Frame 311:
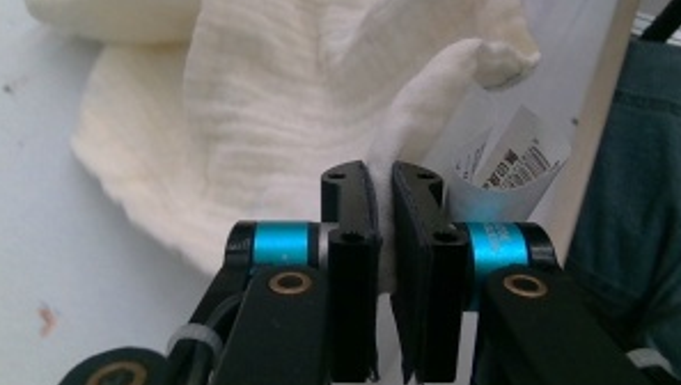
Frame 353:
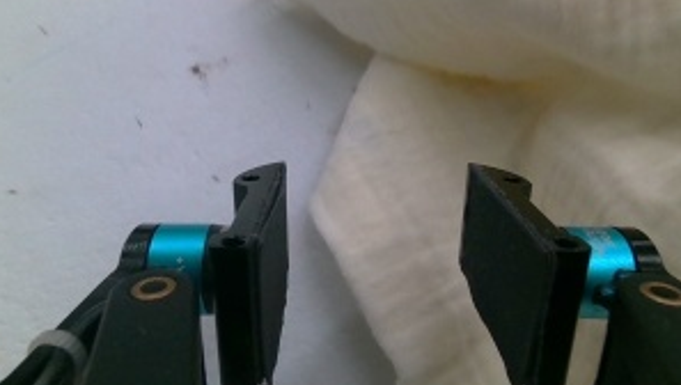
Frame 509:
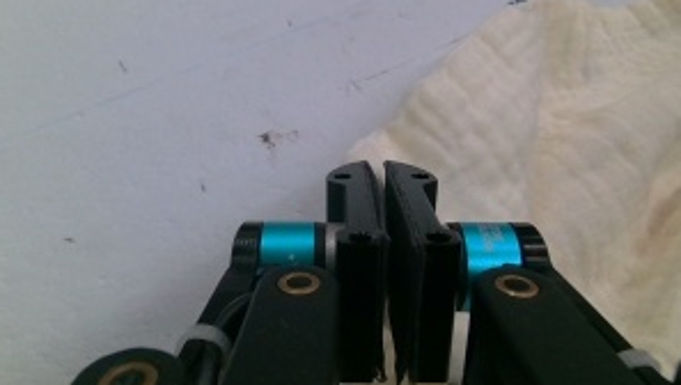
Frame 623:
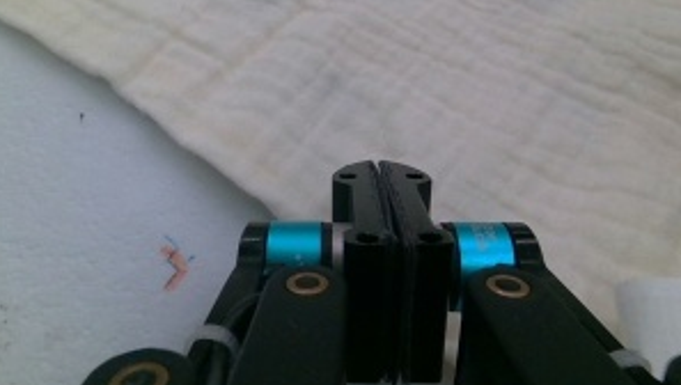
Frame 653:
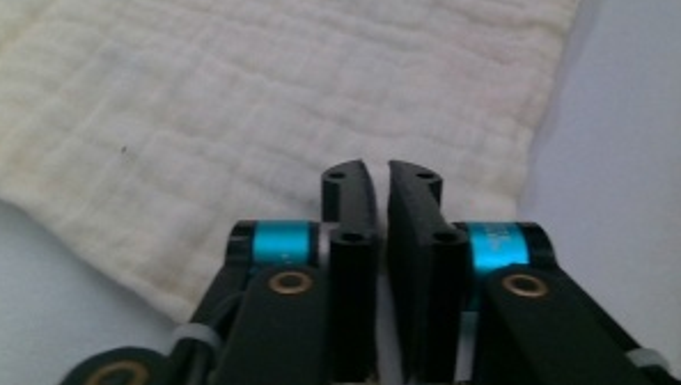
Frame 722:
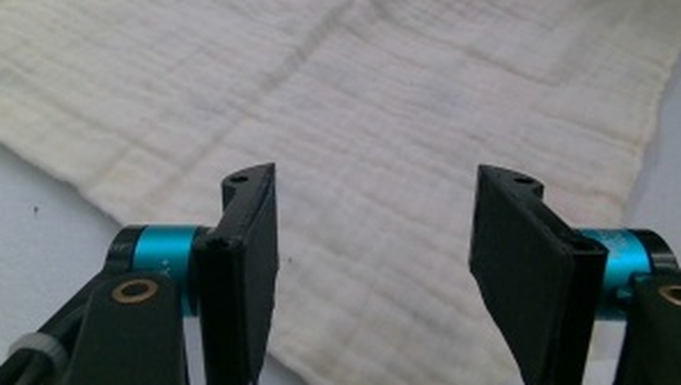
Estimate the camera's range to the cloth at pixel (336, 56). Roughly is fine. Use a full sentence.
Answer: The range from the camera to the cloth at pixel (336, 56) is 22cm.
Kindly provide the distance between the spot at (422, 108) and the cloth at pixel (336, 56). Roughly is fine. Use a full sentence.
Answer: Between the spot at (422, 108) and the cloth at pixel (336, 56), the distance is 5cm.
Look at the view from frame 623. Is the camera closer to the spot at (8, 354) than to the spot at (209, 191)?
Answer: Yes
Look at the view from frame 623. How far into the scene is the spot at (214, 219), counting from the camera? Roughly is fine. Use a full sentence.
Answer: Seen from the camera, the spot at (214, 219) lies at a depth of 12cm.
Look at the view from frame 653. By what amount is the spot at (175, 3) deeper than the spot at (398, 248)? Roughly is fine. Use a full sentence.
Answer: Seen from the camera, the spot at (175, 3) lies further off than the spot at (398, 248) by about 6cm.
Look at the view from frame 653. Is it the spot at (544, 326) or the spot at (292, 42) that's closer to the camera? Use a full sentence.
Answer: Looking at the spot at (544, 326) and the spot at (292, 42), what sits nearer the lens is the spot at (544, 326).
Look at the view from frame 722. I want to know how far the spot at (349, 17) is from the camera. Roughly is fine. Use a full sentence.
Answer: The camera sees the spot at (349, 17) at a depth of 24cm.
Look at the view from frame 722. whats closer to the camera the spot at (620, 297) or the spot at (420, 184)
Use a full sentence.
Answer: When the spot at (620, 297) and the spot at (420, 184) are compared by distance to the camera, the closer is the spot at (620, 297).
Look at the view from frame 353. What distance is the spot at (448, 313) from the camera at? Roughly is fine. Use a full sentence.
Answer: Seen from the camera, the spot at (448, 313) lies at a depth of 11cm.
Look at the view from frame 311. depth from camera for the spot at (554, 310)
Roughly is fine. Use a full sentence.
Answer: Looking through the camera, the spot at (554, 310) is about 7cm away.
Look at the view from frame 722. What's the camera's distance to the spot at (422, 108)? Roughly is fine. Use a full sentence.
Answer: The depth at the spot at (422, 108) is 21cm.
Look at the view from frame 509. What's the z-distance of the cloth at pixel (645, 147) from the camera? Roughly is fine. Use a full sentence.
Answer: From the lens, the cloth at pixel (645, 147) is about 18cm away.
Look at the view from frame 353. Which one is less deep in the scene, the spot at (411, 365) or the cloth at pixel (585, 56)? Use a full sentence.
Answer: Comparing how far the spot at (411, 365) and the cloth at pixel (585, 56) are from the camera, the nearer is the spot at (411, 365).
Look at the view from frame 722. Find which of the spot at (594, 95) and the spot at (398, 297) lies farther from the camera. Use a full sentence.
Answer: In terms of distance to the camera, between the spot at (594, 95) and the spot at (398, 297) the larger belongs to the spot at (594, 95).
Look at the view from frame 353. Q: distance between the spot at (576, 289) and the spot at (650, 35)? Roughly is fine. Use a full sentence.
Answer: The actual distance between the spot at (576, 289) and the spot at (650, 35) is close to 9cm.
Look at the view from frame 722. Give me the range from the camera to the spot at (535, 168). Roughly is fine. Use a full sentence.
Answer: The depth at the spot at (535, 168) is 19cm.
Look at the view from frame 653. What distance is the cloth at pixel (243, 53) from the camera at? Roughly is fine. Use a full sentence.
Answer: From the lens, the cloth at pixel (243, 53) is about 14cm away.
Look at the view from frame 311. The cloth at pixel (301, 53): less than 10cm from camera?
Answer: No
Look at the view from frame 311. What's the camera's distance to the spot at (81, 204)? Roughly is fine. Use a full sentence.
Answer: The distance between the camera and the spot at (81, 204) comes out to 21cm.
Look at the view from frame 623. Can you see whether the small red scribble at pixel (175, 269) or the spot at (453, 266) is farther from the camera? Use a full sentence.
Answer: Checking the small red scribble at pixel (175, 269) against the spot at (453, 266), the farther from the camera turns out to be the small red scribble at pixel (175, 269).
